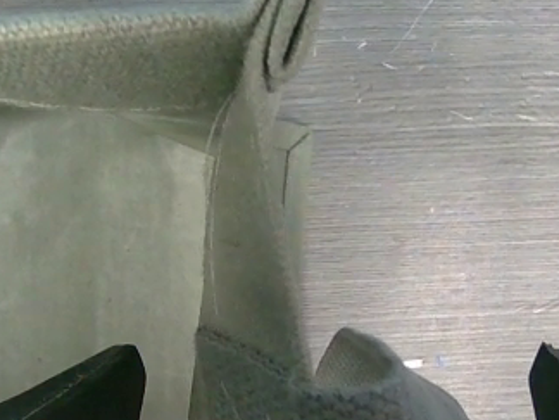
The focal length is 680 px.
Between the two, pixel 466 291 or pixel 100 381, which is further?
pixel 466 291

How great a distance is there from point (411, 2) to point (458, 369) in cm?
20.3

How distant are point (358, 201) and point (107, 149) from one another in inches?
5.37

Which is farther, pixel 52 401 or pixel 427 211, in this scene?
pixel 427 211

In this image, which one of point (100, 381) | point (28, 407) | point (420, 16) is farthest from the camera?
point (420, 16)

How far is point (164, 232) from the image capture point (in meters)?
0.377

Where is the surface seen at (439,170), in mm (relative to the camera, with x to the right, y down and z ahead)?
(88, -22, 370)

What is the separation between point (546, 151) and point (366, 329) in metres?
0.140

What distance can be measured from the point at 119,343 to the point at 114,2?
0.181 metres

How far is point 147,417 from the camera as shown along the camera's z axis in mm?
378

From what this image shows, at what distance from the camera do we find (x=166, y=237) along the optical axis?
1.236 feet

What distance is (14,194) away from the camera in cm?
37.7

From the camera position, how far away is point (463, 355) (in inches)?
14.70

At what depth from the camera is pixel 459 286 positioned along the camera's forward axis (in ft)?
1.220

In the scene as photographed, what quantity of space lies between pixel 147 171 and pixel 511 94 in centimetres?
20.2

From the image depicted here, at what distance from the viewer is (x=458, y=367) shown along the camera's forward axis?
37.4cm

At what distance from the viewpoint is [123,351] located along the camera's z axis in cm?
14.3

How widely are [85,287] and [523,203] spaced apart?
0.246 metres

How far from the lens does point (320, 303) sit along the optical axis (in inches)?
14.79

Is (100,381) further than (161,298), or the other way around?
(161,298)

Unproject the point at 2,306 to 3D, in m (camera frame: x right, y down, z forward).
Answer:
(-0.149, 0.053, 0.378)

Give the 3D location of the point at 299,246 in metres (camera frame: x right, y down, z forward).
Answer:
(0.011, 0.020, 0.373)

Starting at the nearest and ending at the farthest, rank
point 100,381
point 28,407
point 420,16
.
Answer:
1. point 28,407
2. point 100,381
3. point 420,16
